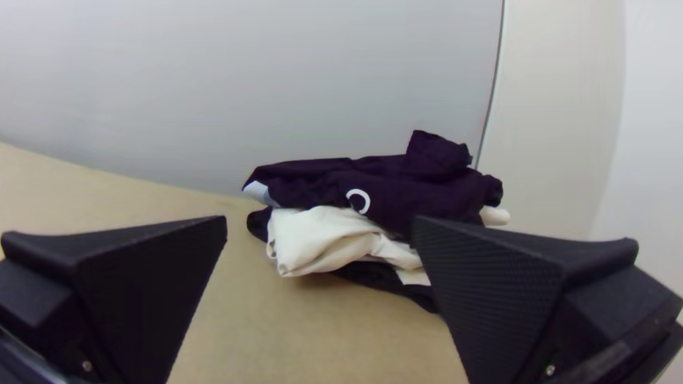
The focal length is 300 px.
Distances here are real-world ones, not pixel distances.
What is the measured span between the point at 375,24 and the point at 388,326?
1.852ft

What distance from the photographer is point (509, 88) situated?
2.244 feet

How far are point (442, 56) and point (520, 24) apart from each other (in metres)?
0.279

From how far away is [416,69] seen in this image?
624mm

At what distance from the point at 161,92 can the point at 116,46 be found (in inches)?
6.00

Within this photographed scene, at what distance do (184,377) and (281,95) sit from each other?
516 millimetres

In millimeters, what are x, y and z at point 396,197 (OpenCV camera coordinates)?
(56, 6, 304)

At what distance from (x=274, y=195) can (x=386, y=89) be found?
390 millimetres

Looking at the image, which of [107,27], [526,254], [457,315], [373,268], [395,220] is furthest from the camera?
[107,27]

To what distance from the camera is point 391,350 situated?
0.265 m

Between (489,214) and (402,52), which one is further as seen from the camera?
(402,52)

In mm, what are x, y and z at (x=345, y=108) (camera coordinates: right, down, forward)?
(10, -173, 611)

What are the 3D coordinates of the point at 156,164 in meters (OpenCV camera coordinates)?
(-0.379, -0.045, 0.535)

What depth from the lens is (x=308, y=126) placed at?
0.602 metres

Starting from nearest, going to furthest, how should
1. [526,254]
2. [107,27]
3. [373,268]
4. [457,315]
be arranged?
[526,254]
[457,315]
[373,268]
[107,27]

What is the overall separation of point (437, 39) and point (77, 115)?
33.04 inches

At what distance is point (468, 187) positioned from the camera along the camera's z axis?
30.9 cm

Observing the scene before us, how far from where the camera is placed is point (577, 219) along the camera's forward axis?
29.58 inches

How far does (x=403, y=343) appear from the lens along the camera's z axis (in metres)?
0.276

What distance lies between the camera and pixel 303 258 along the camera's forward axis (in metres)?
0.304

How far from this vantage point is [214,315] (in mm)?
254

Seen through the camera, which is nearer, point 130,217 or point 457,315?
point 457,315
